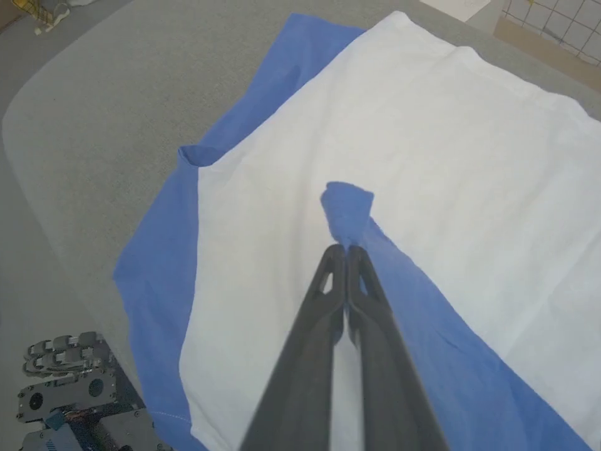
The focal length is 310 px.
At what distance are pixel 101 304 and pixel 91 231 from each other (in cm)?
7.1

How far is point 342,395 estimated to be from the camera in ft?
0.63

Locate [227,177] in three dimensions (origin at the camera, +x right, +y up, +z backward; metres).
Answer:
(-0.062, 0.041, -0.274)

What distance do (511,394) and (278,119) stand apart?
0.27 meters

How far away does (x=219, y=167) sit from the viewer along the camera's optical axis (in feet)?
0.92

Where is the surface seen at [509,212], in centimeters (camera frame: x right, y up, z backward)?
(15.2, 0.9, -21.0)

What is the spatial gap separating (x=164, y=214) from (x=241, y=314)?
0.11 m

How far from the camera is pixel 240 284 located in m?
0.24

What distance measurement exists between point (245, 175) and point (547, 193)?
23.7 centimetres

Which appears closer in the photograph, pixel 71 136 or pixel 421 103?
pixel 421 103

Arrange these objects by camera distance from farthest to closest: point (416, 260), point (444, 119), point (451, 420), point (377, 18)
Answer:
point (377, 18)
point (444, 119)
point (416, 260)
point (451, 420)

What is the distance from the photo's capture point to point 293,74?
0.999ft

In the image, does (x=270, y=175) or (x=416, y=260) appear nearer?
(x=416, y=260)

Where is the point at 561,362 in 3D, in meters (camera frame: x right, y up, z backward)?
(0.159, -0.084, -0.169)

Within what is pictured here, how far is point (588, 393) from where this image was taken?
16.0 cm

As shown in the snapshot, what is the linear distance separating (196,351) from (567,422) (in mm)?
240

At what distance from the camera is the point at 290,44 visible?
12.76 inches

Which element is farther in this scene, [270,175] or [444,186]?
[270,175]

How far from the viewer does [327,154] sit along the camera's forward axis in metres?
0.26

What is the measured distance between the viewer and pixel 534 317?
182mm

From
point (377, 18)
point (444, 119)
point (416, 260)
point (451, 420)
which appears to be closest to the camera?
point (451, 420)

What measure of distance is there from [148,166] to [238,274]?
146mm

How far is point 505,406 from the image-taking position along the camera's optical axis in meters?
0.16
